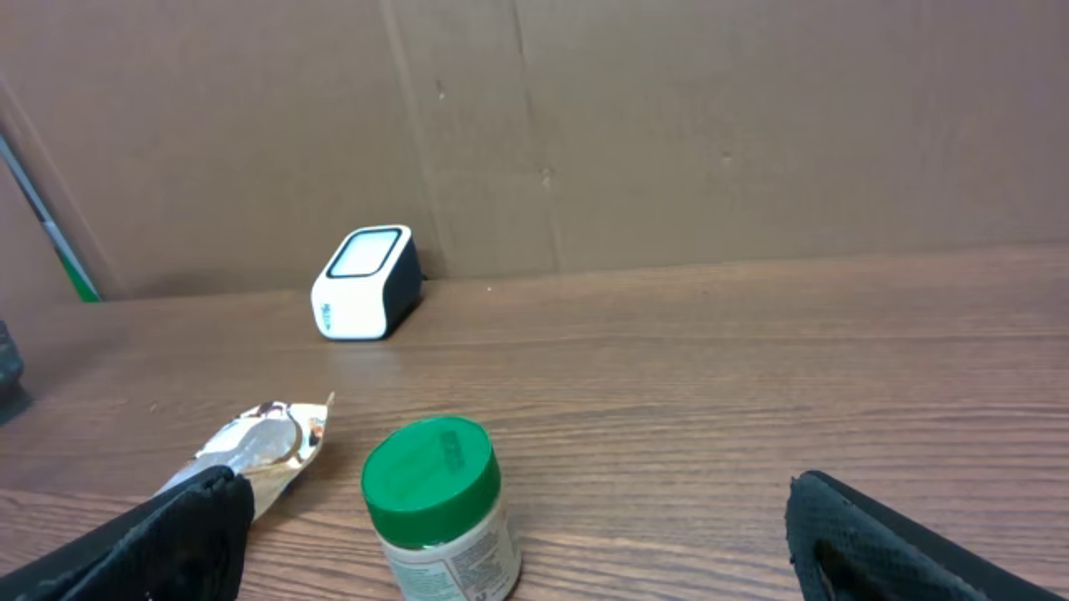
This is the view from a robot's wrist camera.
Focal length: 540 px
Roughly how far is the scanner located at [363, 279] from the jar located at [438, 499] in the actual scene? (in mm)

373 mm

